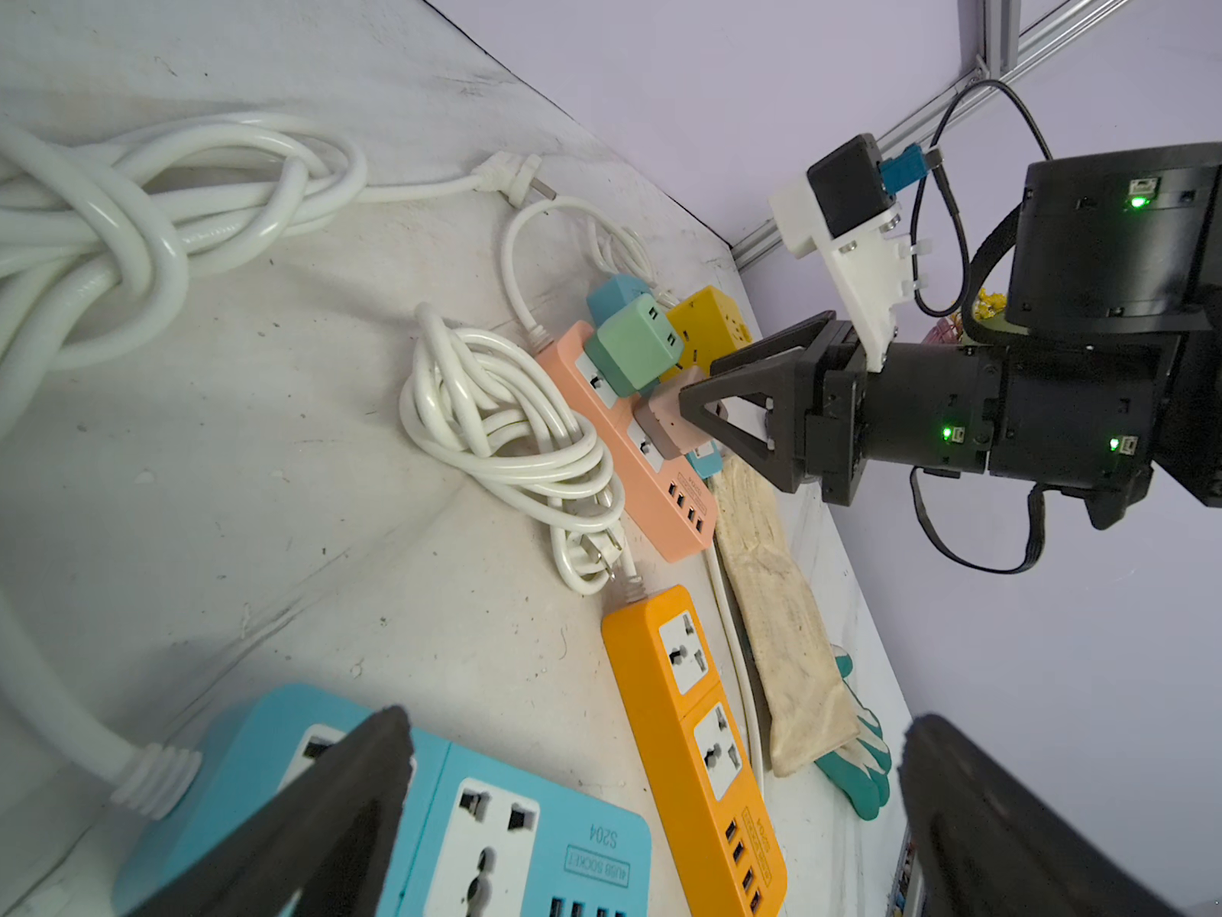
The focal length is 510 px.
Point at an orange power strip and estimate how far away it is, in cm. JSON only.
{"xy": [668, 498], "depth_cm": 32.8}
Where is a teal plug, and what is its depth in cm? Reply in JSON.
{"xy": [632, 348], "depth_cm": 30.2}
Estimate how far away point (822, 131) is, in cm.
65.3
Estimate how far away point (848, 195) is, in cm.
21.8
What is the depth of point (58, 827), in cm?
11.9
